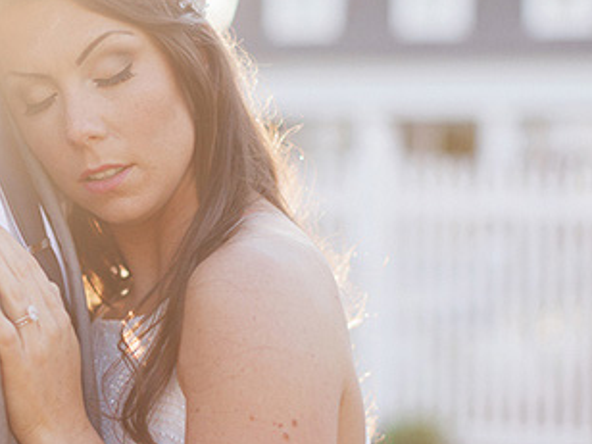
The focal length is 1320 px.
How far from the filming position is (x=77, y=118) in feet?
8.39

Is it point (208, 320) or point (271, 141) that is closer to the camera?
point (208, 320)

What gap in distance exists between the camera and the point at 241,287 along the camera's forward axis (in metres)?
2.30

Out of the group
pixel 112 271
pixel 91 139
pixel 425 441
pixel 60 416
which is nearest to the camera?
pixel 60 416

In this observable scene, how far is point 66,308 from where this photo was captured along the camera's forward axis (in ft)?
7.36

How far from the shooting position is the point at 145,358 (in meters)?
2.47

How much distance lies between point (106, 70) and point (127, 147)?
0.53 feet

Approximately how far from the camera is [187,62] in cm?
273

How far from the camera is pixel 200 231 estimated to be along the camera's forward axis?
100 inches

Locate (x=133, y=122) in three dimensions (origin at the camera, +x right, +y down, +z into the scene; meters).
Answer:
(-0.33, -0.20, 2.64)

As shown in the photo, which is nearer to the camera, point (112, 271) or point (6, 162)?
point (6, 162)

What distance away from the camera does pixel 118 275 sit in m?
3.05

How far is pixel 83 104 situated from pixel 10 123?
0.16m

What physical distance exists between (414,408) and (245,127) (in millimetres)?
7647

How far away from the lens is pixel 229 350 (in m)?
2.24

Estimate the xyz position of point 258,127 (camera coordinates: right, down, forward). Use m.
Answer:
(-0.09, -0.22, 3.02)

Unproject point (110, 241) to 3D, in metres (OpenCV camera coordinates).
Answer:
(-0.43, 0.04, 3.01)

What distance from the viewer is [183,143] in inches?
109

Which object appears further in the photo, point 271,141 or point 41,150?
point 271,141

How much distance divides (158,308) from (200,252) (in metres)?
0.16

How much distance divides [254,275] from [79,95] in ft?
1.82

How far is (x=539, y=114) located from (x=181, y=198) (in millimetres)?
25241

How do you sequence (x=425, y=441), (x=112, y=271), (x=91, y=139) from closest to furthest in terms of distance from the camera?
1. (x=91, y=139)
2. (x=112, y=271)
3. (x=425, y=441)
